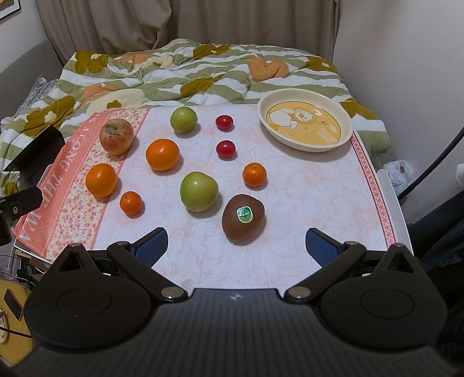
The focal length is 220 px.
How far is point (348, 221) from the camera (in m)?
0.303
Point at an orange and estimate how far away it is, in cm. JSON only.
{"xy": [163, 153], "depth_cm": 34.0}
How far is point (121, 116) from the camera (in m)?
0.470
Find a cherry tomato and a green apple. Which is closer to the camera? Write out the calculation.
Cherry tomato: at (226, 148), depth ≈ 36.7 cm
Green apple: at (199, 189), depth ≈ 28.7 cm
Depths: 28.7 < 36.7
Answer: green apple
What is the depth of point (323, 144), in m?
0.394
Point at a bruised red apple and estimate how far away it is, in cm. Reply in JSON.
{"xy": [116, 134], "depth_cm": 35.0}
